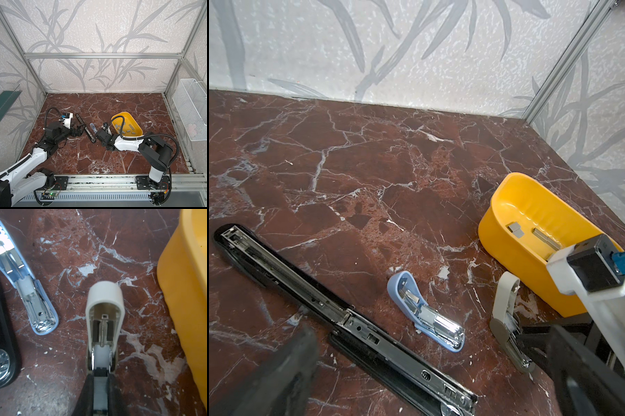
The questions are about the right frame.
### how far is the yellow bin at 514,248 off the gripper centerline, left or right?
right by 116 millimeters

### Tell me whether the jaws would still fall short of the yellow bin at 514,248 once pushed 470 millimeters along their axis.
no

